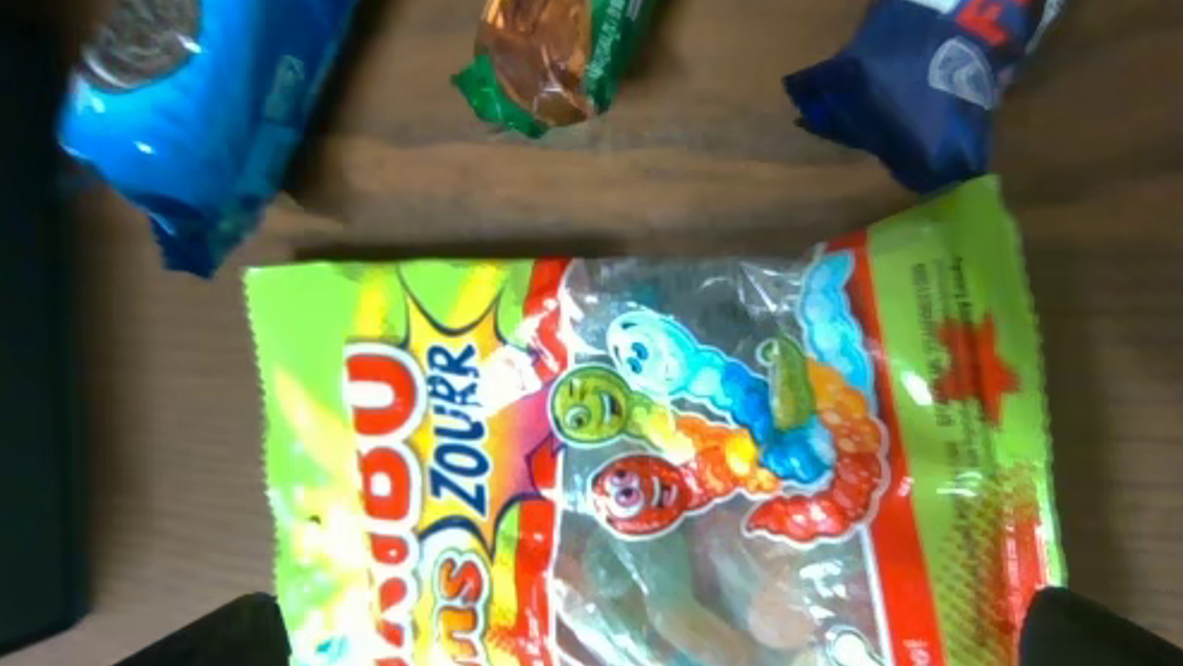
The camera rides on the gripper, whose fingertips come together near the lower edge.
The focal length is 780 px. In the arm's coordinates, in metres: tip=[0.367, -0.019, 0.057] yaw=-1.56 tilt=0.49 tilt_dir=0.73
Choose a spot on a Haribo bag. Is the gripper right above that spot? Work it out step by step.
Haribo bag: at (666, 542)
Going straight down, the gripper lands at: (735, 538)
Gap right in the image ≈ -0.014 m
Gap up in the image ≈ -0.003 m
Image right, in the arm's axes = (cos(yaw), sin(yaw)) = (cos(-1.56), sin(-1.56)) = (0.011, -1.000)
Image up, in the arm's axes = (-sin(yaw), cos(yaw)) = (1.000, 0.011)
Move = gap right · image right + gap up · image up = -0.014 · (0.011, -1.000) + (-0.003) · (1.000, 0.011) = (-0.003, 0.014) m
Goal = tip + move = (0.367, -0.019) + (-0.003, 0.014) = (0.364, -0.005) m
Length of the move = √((-0.003)² + 0.014²) = 0.014 m
Lined up (within 0.02 m)? 0.014 < 0.02, so yes
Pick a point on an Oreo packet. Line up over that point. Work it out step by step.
Oreo packet: at (209, 51)
Going straight down, the gripper lands at: (735, 538)
Gap right in the image ≈ -0.104 m
Gap up in the image ≈ 0.093 m
Image right, in the arm's axes = (cos(yaw), sin(yaw)) = (cos(-1.56), sin(-1.56)) = (0.011, -1.000)
Image up, in the arm's axes = (-sin(yaw), cos(yaw)) = (1.000, 0.011)
Move = gap right · image right + gap up · image up = -0.104 · (0.011, -1.000) + 0.093 · (1.000, 0.011) = (0.092, 0.105) m
Goal = tip + move = (0.367, -0.019) + (0.092, 0.105) = (0.459, 0.086) m
Length of the move = √(0.092² + 0.105²) = 0.140 m
Lined up to begin with (within 0.02 m)? 0.140 ≥ 0.02, so no
